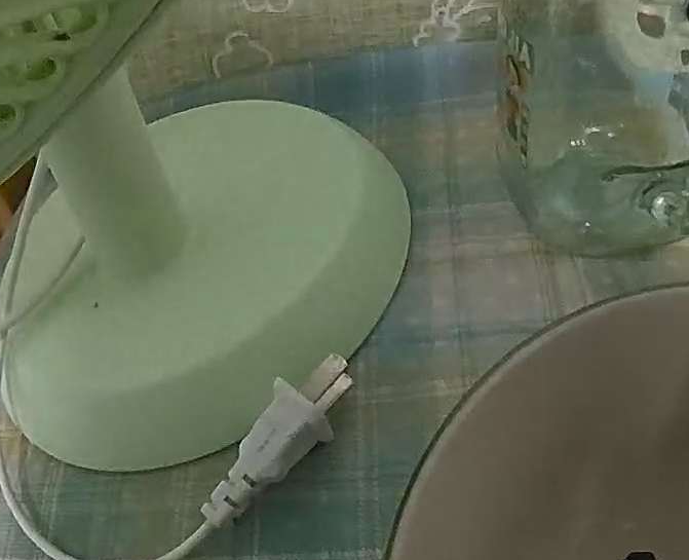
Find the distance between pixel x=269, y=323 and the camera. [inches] approx. 7.4 in
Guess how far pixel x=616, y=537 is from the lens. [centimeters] approx. 11.4 cm
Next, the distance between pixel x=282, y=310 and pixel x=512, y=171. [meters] approx. 0.090 m
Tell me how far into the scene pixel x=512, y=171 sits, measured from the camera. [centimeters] approx. 21.0 cm
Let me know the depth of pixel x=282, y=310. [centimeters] approx. 18.9 cm
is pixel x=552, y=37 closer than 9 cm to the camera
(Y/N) N
